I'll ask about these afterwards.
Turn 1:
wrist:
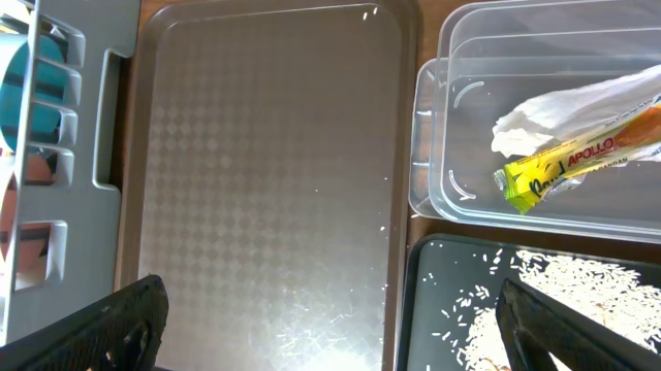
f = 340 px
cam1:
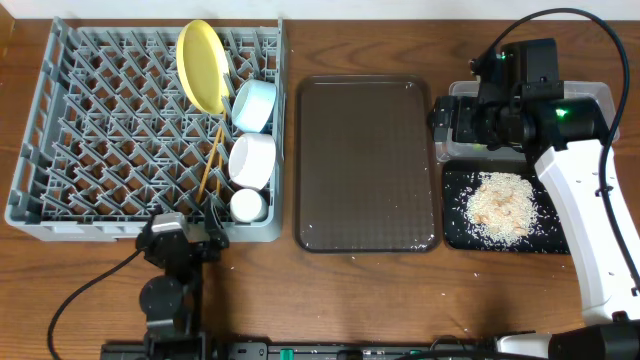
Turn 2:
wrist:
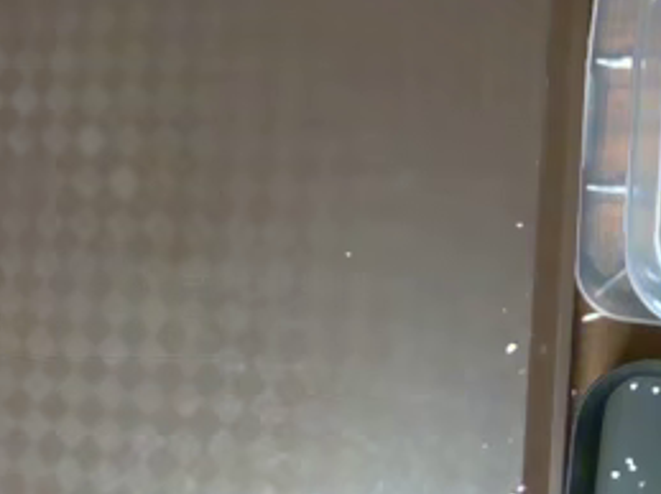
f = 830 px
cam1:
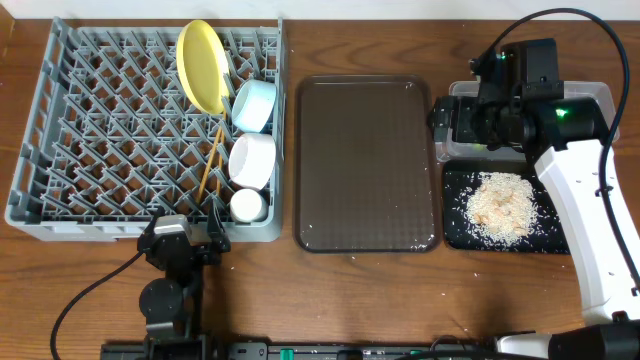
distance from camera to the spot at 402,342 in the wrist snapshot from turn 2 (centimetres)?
As far as I can tell, the spot at 402,342 in the wrist snapshot from turn 2 is 31.4 cm from the camera.

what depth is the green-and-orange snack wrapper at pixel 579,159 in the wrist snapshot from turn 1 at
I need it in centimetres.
The z-distance from the camera to the green-and-orange snack wrapper at pixel 579,159 in the wrist snapshot from turn 1 is 23.3 cm.

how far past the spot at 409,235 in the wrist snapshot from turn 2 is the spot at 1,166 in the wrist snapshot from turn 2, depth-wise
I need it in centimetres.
The additional distance from the camera to the spot at 1,166 in the wrist snapshot from turn 2, beyond the spot at 409,235 in the wrist snapshot from turn 2, is 5.8 cm.

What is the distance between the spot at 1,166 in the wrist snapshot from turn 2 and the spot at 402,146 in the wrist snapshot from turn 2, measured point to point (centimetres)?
The spot at 1,166 in the wrist snapshot from turn 2 and the spot at 402,146 in the wrist snapshot from turn 2 sit about 18.1 cm from each other.

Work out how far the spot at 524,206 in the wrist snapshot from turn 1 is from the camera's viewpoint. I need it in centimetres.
Measured from the camera, the spot at 524,206 in the wrist snapshot from turn 1 is 24.3 cm away.

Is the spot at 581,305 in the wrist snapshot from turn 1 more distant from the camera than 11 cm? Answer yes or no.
yes

